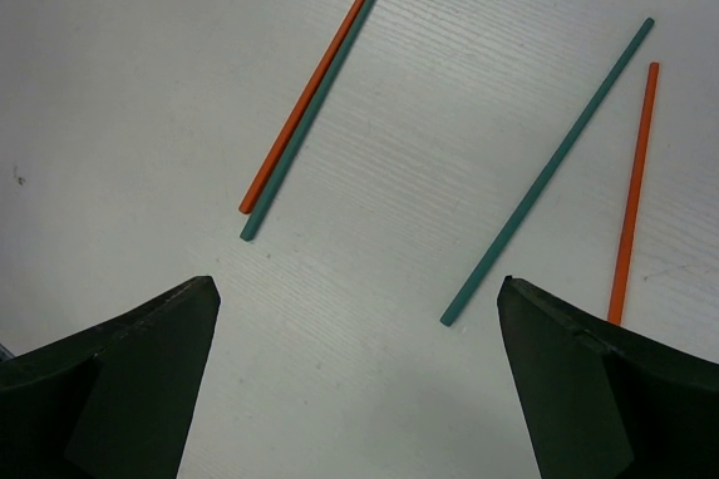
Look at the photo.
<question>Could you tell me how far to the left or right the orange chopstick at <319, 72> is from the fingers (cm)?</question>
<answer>left by 2.3 cm</answer>
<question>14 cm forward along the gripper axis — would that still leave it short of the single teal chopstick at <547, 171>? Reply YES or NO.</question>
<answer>NO</answer>
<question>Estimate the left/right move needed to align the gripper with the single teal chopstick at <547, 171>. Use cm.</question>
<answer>right by 10.0 cm</answer>
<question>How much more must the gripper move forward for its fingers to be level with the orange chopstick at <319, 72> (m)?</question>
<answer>approximately 0.181 m</answer>
